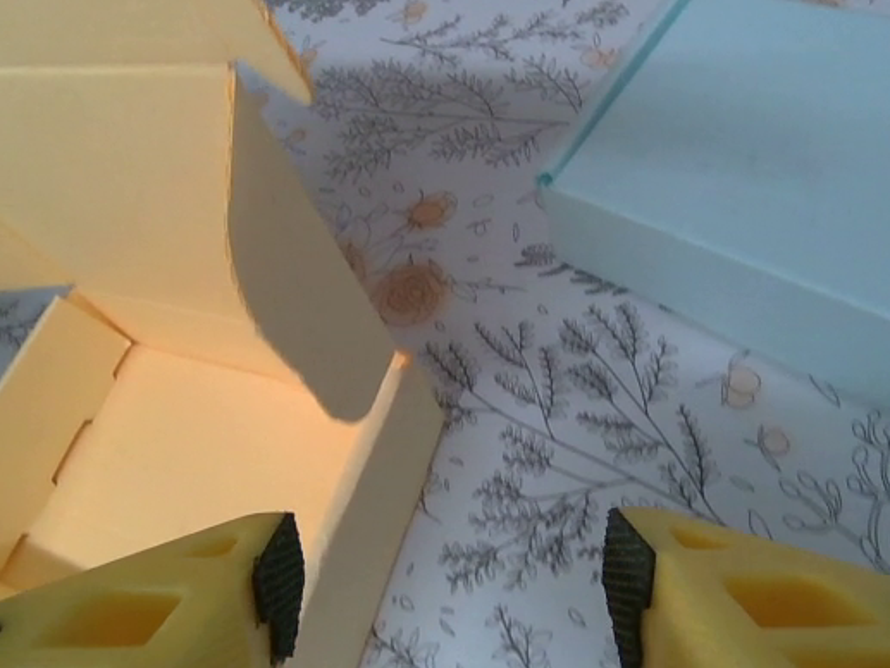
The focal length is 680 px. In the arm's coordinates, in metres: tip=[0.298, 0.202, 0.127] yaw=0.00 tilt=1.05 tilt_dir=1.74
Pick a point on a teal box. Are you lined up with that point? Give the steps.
Teal box: pixel (775, 169)
Where the gripper would land if lowered straight down: (571, 634)
Offset right in the picture ≈ 0.077 m
Offset up in the picture ≈ 0.109 m
Picture right, in the arm's axes = (cos(yaw), sin(yaw)) = (cos(0.00), sin(0.00)) = (1.000, 0.000)
Picture up, in the arm's axes = (-sin(yaw), cos(yaw)) = (0.000, 1.000)
Move = offset right × picture right + offset up × picture up = 0.077 × (1.000, 0.000) + 0.109 × (0.000, 1.000) = (0.077, 0.109) m
Goal = tip + move = (0.298, 0.202) + (0.077, 0.109) = (0.375, 0.311) m
Distance to move = √(0.077² + 0.109²) = 0.133 m
Lined up (within 0.02 m)? 0.133 ≥ 0.02, so no
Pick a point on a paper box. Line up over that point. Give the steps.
Paper box: pixel (217, 376)
Where the gripper would land if lowered straight down: (571, 634)
Offset right in the picture ≈ -0.126 m
Offset up in the picture ≈ 0.095 m
Picture right, in the arm's axes = (cos(yaw), sin(yaw)) = (cos(0.00), sin(0.00)) = (1.000, 0.000)
Picture up, in the arm's axes = (-sin(yaw), cos(yaw)) = (0.000, 1.000)
Move = offset right × picture right + offset up × picture up = -0.126 × (1.000, 0.000) + 0.095 × (0.000, 1.000) = (-0.126, 0.095) m
Goal = tip + move = (0.298, 0.202) + (-0.126, 0.095) = (0.172, 0.297) m
Distance to move = √((-0.126)² + 0.095²) = 0.158 m
Lined up before moving (within 0.02 m)? 0.158 ≥ 0.02, so no
